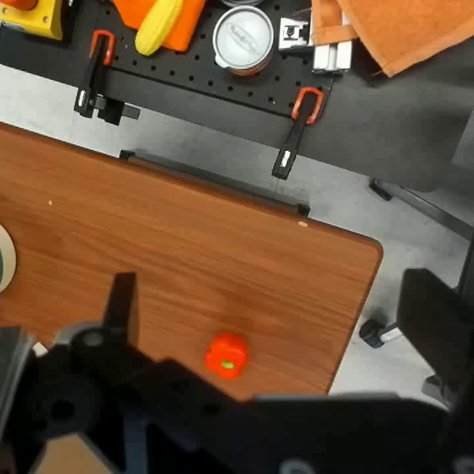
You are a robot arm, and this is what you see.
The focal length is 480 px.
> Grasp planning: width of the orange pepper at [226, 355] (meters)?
0.050 m
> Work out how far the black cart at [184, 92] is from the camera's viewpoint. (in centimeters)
61.3 cm
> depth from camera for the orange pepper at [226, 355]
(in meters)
0.571 m
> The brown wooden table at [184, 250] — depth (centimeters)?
60.5 cm
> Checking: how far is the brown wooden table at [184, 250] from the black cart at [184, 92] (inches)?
7.9 in
